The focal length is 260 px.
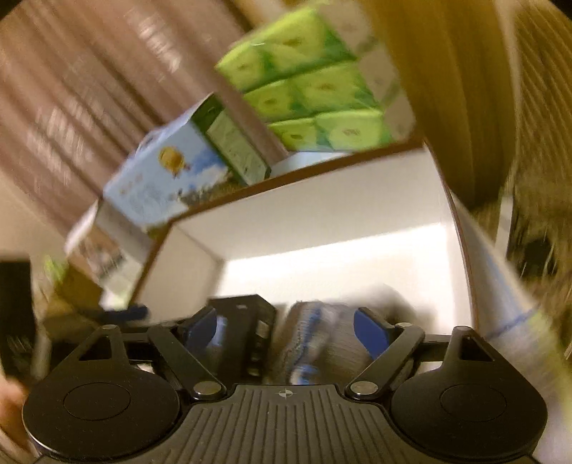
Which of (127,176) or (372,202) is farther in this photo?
(127,176)

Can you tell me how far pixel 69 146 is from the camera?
1065mm

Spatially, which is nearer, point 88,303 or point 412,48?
point 412,48

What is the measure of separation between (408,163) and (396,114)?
182mm

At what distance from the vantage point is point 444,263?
237mm

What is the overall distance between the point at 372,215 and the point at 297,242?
0.340 ft

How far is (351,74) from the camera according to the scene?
0.927 feet

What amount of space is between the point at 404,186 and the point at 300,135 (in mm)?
294

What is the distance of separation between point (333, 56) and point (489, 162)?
60.6 cm

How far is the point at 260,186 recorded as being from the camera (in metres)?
0.278

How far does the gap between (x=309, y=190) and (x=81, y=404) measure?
25.4 centimetres

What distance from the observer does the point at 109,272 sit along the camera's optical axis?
1.681 feet

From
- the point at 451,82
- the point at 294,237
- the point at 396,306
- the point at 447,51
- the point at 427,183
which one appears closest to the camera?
the point at 427,183

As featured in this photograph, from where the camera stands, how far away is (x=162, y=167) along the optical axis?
397 mm

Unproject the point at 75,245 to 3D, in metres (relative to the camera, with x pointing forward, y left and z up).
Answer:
(0.445, 0.447, 0.005)

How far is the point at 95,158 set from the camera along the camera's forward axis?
3.808ft

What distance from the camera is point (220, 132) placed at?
39.3 centimetres

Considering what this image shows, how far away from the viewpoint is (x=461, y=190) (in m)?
0.633

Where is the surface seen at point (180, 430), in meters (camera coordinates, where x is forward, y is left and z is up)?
(0.041, 0.021, -0.036)

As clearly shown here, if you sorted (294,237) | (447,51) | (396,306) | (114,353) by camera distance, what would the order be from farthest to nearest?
(447,51) → (294,237) → (396,306) → (114,353)

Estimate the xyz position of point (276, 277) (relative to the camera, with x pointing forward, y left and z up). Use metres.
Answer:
(0.349, 0.011, -0.038)

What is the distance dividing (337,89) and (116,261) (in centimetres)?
53.7
